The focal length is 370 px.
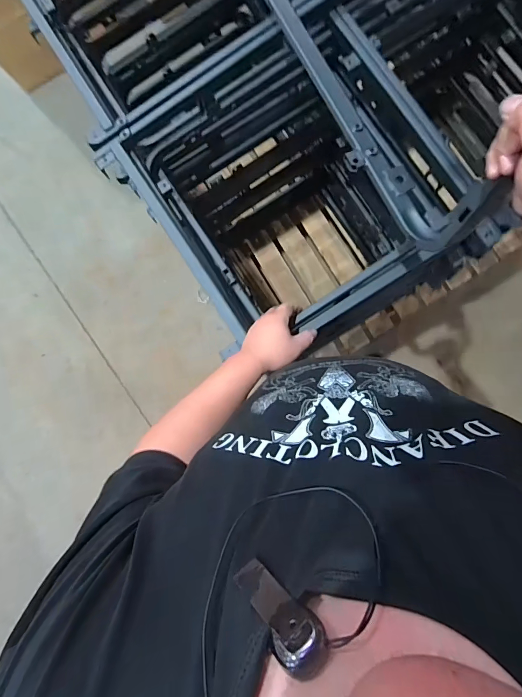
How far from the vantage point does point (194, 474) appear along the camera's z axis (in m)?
0.317

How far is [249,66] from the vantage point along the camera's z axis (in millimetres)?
754

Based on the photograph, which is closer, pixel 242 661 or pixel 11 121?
pixel 242 661

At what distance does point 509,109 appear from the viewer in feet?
0.942

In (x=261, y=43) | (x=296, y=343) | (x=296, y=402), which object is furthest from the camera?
(x=261, y=43)

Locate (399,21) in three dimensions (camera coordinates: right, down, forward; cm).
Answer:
(39.9, -94.1, 107.3)

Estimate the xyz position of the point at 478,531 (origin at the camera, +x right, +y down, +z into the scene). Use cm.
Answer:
(12.5, 10.5, 21.4)

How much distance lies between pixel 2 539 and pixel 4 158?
1.691m

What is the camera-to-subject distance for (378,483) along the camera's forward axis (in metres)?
0.259

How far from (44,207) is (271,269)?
3.815 ft

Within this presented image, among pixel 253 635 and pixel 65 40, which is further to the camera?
pixel 65 40

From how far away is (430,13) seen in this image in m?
1.006

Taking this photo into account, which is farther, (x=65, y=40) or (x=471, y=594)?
(x=65, y=40)

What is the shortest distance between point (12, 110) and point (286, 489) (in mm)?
2237

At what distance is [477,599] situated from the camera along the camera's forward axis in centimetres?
18.9

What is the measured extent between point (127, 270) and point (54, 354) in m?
0.495

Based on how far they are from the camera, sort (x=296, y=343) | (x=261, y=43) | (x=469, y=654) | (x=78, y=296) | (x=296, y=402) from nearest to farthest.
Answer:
1. (x=469, y=654)
2. (x=296, y=402)
3. (x=296, y=343)
4. (x=261, y=43)
5. (x=78, y=296)

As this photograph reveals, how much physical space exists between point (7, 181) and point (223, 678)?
219.1 cm

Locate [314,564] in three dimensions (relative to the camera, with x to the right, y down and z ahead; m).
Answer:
(0.029, 0.118, 0.203)

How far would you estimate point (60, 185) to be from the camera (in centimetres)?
174.1

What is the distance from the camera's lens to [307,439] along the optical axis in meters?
0.308

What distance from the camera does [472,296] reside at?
1.420m

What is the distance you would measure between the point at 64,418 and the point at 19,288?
624 millimetres
